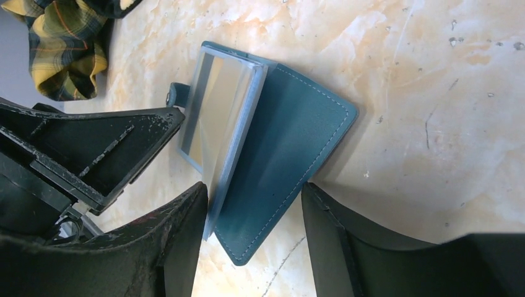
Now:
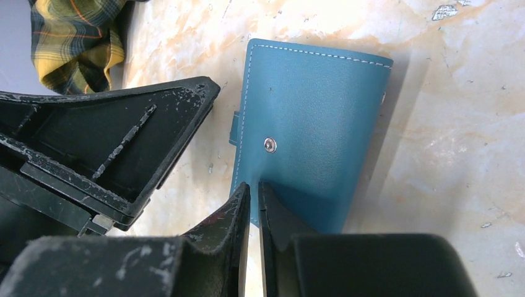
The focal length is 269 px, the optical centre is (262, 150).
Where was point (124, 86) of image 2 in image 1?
[107, 89]
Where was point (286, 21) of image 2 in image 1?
[211, 17]
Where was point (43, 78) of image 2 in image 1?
[39, 86]
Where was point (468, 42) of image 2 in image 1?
[299, 12]
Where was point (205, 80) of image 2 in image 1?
moved
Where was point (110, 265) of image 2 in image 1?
on the gripper
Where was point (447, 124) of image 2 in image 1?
[294, 63]
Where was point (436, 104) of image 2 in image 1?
[288, 53]
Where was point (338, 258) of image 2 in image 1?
on the gripper
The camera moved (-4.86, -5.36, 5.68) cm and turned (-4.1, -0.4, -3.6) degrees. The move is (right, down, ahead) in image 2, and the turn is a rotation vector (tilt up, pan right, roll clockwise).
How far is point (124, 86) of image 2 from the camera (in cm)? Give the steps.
Same point in image 1: (107, 89)
Lens distortion: small
Without the rotation = (107, 89) rotated by (4.1, 0.4, 3.6) degrees = (111, 59)
Disparity in y = 59 − 86 = -27 px
Pixels from centre = 59 − 150 = -91 px
Depth = (focal length × move down − pixels from centre × move ahead) / disparity = (269 × (-5.36) − (-91) × 5.68) / (-27) = (-1441.84 − (-516.88)) / (-27) = -924.96 / (-27) = 34.3 cm
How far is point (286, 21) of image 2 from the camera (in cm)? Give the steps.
Same point in image 1: (211, 17)
Lens distortion: small
Without the rotation = (211, 17) rotated by (4.1, 0.4, 3.6) degrees = (220, -11)
Disparity in x = 220 − 286 = -66 px
Pixels from centre = 220 − 262 = -42 px
Depth = (focal length × move right − pixels from centre × move ahead) / disparity = (269 × (-4.86) − (-42) × 5.68) / (-66) = (-1307.34 − (-238.56)) / (-66) = -1068.78 / (-66) = 16.2 cm
